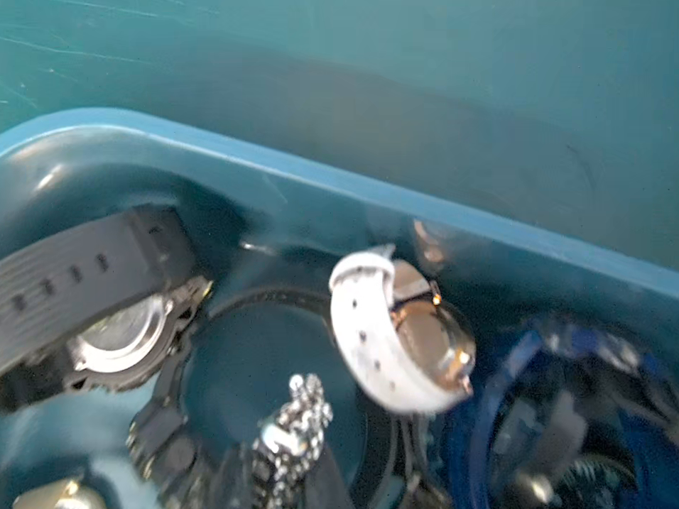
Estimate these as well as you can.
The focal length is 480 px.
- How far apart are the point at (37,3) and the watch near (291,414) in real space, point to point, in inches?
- roughly 7.9 in
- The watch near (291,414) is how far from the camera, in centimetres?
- Its depth is about 9.5 cm.
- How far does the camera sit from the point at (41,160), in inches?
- Depth: 4.6 in.
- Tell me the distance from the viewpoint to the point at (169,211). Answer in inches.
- Around 4.8 in.
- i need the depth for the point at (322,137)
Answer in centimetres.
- The camera is 19.1 cm from the point at (322,137).
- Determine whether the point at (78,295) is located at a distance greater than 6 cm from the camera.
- yes
